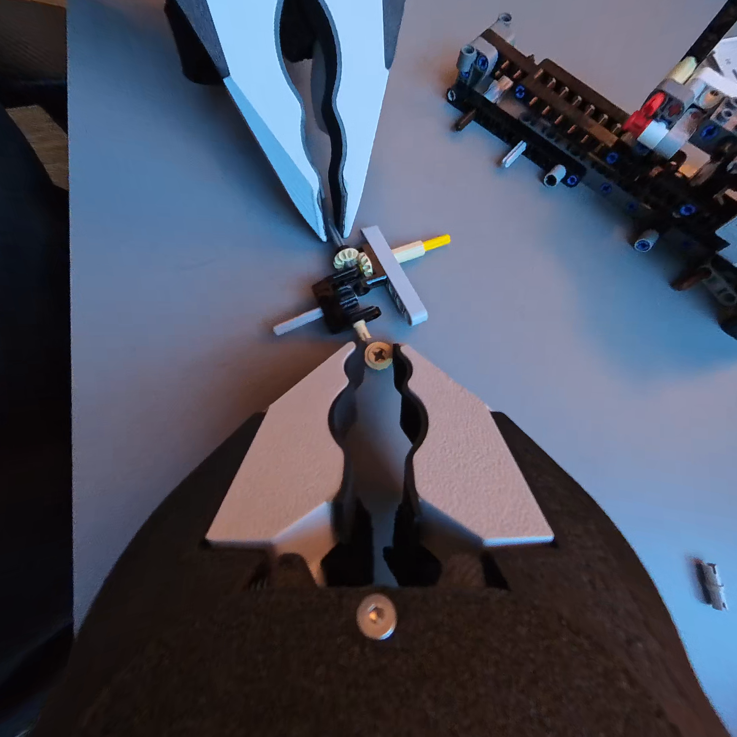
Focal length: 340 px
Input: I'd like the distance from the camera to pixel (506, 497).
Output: I'd say 6.9 centimeters.
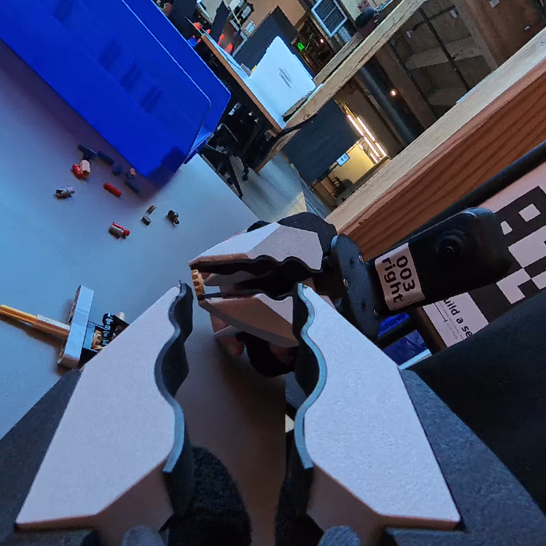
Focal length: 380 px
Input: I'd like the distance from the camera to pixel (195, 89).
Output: I'd say 37.0 centimeters.
